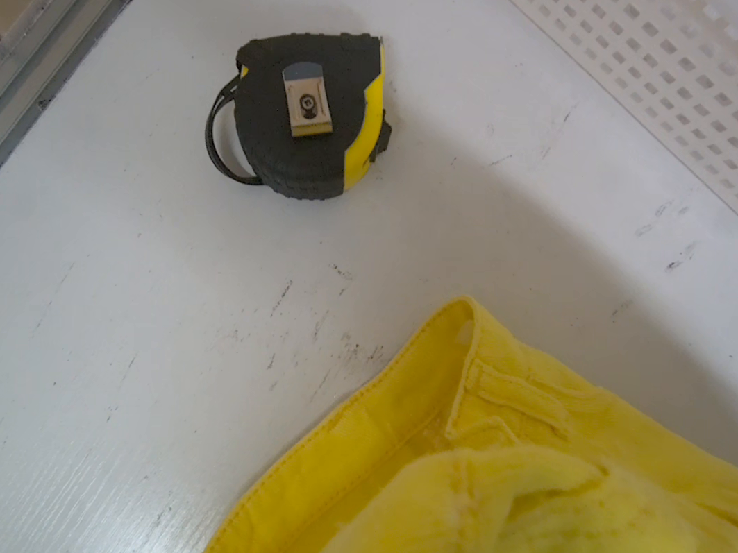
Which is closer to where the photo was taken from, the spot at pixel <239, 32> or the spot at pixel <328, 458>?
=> The spot at pixel <328, 458>
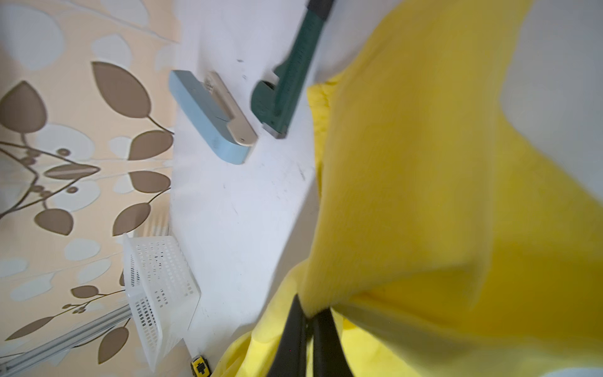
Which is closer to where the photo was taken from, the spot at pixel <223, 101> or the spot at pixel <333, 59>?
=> The spot at pixel <333, 59>
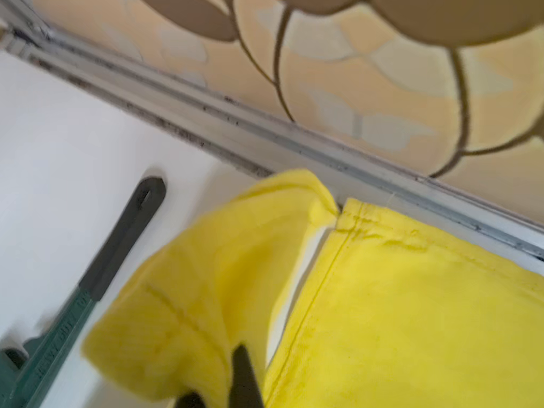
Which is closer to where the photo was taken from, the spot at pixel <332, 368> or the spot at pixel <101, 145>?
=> The spot at pixel <332, 368>
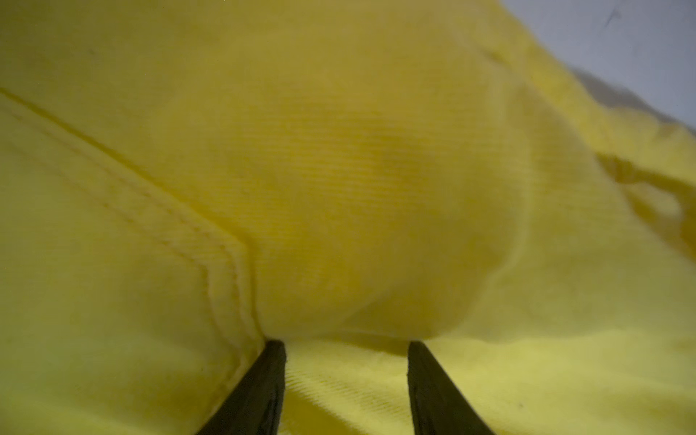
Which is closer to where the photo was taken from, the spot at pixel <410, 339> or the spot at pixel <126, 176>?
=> The spot at pixel <126, 176>
